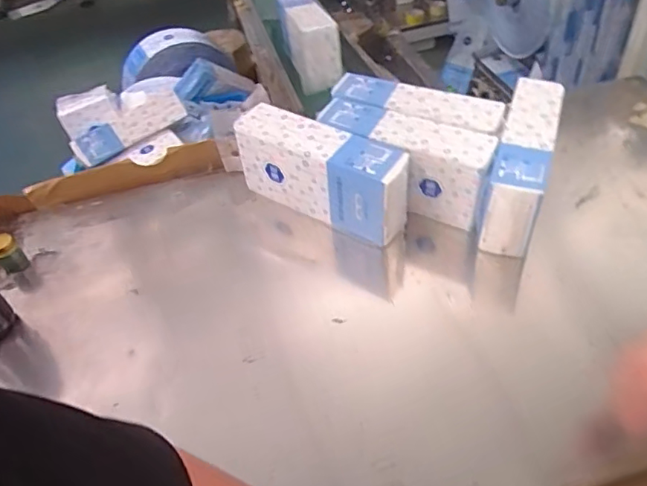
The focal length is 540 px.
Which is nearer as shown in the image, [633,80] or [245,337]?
[245,337]

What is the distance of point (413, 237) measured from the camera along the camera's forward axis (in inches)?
41.82

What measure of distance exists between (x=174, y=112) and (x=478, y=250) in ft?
3.281

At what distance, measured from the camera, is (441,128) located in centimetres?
92.7

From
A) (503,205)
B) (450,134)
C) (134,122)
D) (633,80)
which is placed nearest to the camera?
(503,205)

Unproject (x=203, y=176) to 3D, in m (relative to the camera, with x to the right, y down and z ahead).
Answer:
(-0.248, -0.141, 1.123)

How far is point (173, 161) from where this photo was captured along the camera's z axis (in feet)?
3.645

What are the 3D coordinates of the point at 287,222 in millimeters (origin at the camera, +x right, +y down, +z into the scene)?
(-71, -42, 1069)

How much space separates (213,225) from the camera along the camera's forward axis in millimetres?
1065

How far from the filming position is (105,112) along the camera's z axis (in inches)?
61.10

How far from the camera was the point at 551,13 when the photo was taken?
1.837 meters

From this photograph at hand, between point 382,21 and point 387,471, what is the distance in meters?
2.447

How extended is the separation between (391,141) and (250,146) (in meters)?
0.258

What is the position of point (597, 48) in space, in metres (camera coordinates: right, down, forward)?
(0.884, -0.628, 1.657)

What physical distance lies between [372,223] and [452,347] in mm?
243

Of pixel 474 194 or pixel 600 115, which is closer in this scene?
pixel 474 194

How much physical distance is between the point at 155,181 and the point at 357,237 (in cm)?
45.3

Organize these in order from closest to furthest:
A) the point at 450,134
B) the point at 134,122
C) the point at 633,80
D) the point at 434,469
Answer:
the point at 434,469 → the point at 450,134 → the point at 633,80 → the point at 134,122

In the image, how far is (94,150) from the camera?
58.23 inches

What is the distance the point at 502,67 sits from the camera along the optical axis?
2305 mm

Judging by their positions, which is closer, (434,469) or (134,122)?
(434,469)

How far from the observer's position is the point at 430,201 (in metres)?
0.966

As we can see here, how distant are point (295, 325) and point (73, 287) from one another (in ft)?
1.400
